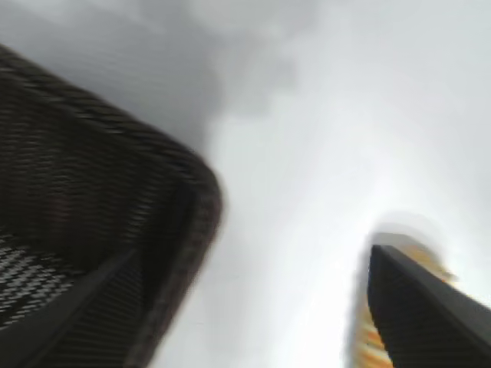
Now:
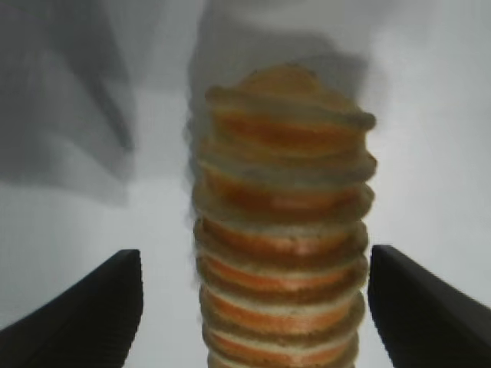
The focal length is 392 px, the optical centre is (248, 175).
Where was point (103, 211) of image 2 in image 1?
[220, 292]
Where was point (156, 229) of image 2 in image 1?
[242, 303]
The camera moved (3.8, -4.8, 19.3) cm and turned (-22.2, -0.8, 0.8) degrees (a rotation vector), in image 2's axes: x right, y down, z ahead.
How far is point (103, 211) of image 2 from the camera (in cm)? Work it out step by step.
Match in image 1: (220, 292)
Lens distortion: small
With the camera's turn undone = (220, 292) rotated by (22.2, 0.8, -0.8) degrees = (227, 137)
Shift in x = 227 - 103 = 124 px
Pixels from centre = 227 - 248 = -21 px
Depth = (focal length * move right - pixels from centre * move ahead) / shift = (392 * 3.8 - (-21) * 19.3) / 124 = (1489.6 - (-405.3)) / 124 = 1894.9 / 124 = 15.3 cm
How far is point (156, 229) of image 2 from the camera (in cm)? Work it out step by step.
Match in image 1: (242, 303)
Lens distortion: small
With the camera's turn undone = (242, 303) rotated by (22.2, 0.8, -0.8) degrees = (248, 147)
Shift in x = 248 - 156 = 92 px
Pixels from centre = 248 - 248 = 0 px
Depth = (focal length * move right - pixels from centre * move ahead) / shift = (392 * 3.8 - 0 * 19.3) / 92 = (1489.6 - 0) / 92 = 1489.6 / 92 = 16.2 cm
